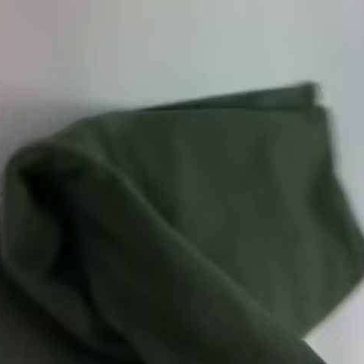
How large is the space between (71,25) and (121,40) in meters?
0.04

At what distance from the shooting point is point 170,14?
1.160 ft

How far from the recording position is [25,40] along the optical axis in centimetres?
26.7

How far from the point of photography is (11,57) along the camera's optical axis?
10.16 inches

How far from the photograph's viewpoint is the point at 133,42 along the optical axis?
325 mm

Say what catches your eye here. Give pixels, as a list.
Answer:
- shirt [220, 212]

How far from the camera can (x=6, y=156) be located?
0.25 metres

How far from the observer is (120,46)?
31.7 centimetres

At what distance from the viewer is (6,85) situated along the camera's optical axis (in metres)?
0.25

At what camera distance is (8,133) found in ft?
0.83

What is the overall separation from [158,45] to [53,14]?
0.09 meters

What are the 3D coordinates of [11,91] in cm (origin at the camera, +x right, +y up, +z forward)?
(-9.3, 4.9, 25.7)

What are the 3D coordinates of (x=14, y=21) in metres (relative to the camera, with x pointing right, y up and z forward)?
(-0.093, 0.090, 0.263)
